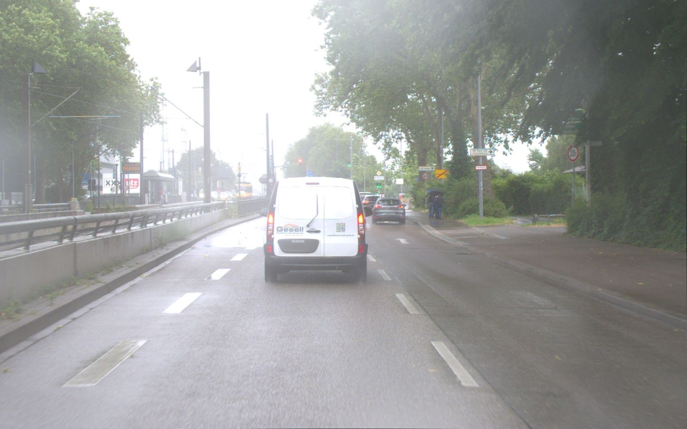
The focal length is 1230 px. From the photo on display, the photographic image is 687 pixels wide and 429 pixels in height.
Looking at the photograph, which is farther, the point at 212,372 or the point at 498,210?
the point at 498,210

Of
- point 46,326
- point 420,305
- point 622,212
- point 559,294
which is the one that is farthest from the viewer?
point 622,212

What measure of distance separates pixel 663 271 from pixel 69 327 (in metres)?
11.9

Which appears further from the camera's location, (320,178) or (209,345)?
(320,178)

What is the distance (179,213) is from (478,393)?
25670 mm

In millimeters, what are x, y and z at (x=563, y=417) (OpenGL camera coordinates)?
(1548, -1433, -8536)

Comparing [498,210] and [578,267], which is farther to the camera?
[498,210]

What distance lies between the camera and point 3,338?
11.5m

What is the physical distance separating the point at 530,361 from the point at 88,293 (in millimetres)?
7566

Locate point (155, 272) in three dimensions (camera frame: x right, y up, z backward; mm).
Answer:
(-3489, -1167, -23076)

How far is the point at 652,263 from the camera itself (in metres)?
23.9

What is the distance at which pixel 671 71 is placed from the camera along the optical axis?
1135 inches

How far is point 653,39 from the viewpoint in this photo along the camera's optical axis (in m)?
29.8

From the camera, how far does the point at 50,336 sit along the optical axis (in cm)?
1300

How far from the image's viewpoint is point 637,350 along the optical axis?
1241cm

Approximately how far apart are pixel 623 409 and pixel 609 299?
9.97m

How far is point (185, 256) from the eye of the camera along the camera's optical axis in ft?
94.3

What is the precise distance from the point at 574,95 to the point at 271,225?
1508cm

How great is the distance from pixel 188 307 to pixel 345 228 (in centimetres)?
416

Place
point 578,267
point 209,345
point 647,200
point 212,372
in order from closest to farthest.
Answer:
point 212,372, point 209,345, point 578,267, point 647,200

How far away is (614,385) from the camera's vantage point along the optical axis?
1009cm

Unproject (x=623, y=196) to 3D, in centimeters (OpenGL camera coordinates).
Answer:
(878, 42, -3808)

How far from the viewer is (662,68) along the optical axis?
29.7m
